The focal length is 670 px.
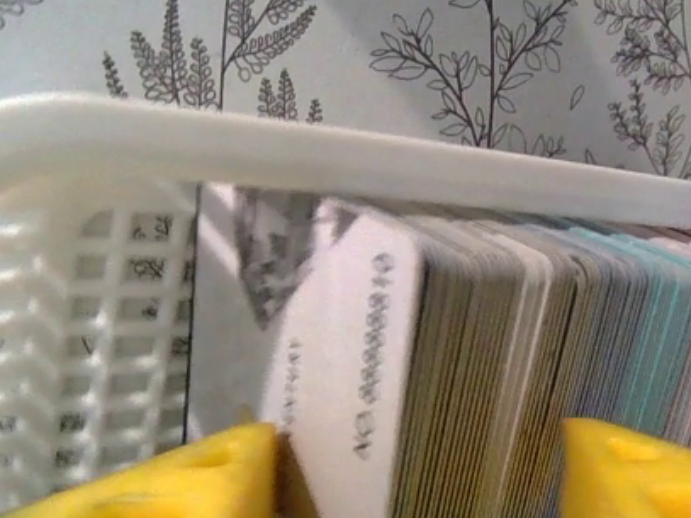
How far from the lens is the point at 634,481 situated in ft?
0.230

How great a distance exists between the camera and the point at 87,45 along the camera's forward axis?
10.3cm

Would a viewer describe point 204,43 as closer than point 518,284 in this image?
No

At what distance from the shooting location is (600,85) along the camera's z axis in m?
0.141

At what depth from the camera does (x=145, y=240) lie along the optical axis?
91mm

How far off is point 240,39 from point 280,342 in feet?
0.173

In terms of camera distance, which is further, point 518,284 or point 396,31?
point 396,31

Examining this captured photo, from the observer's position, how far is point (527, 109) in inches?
5.37

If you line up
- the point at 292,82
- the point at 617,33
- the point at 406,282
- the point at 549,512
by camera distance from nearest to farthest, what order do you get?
the point at 406,282
the point at 549,512
the point at 292,82
the point at 617,33

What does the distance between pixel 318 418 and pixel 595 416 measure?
3.8cm

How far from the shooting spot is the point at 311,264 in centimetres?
8.3

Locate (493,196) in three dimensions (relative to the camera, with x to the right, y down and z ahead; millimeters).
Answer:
(22, -9, 97)

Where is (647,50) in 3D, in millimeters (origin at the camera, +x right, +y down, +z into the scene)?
(69, -48, 143)

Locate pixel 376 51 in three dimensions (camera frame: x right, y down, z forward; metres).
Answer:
(0.006, -0.038, 0.119)

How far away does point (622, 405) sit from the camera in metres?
0.092

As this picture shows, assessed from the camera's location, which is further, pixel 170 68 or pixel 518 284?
pixel 170 68

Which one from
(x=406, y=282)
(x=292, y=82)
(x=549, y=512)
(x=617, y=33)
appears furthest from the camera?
(x=617, y=33)

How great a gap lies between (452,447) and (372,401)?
12 mm

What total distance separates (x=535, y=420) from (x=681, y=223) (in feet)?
0.178

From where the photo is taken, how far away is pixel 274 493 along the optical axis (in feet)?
0.284

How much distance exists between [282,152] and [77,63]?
1.66 inches

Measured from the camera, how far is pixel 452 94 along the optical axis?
0.129m

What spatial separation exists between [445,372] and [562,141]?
0.087m
